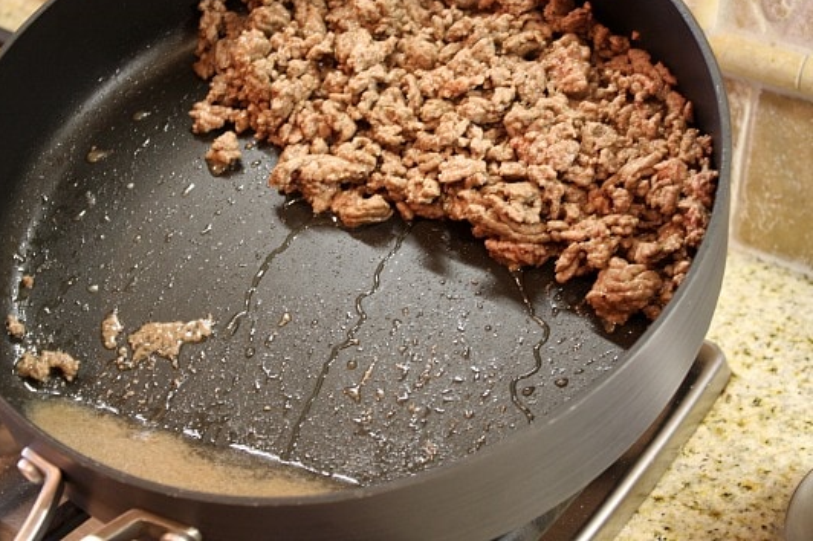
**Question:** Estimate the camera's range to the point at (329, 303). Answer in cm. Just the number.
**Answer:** 70.3

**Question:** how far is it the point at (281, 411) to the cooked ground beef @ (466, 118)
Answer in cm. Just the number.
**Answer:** 14.1

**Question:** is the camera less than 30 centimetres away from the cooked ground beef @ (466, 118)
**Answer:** No.

